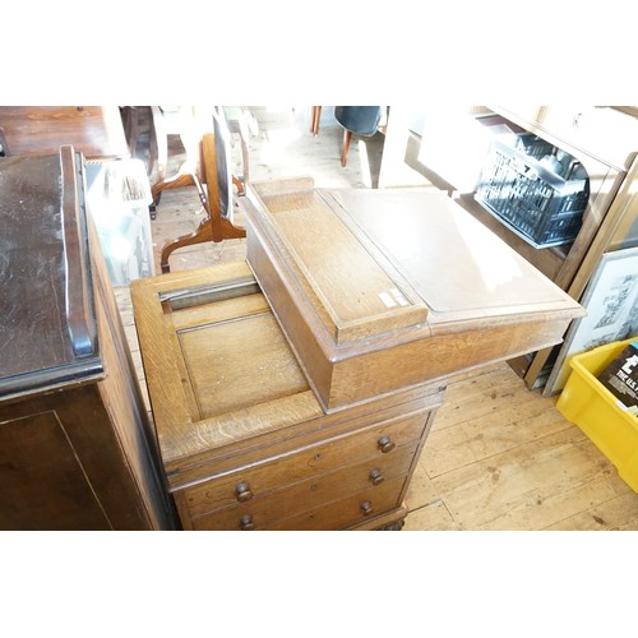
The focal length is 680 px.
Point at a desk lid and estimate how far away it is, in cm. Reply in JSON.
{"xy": [394, 262], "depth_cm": 114.0}
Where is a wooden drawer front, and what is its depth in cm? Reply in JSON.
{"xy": [305, 463], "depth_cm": 122.6}
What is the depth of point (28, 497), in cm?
88.2
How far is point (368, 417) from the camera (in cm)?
121.0
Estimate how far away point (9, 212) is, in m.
0.952
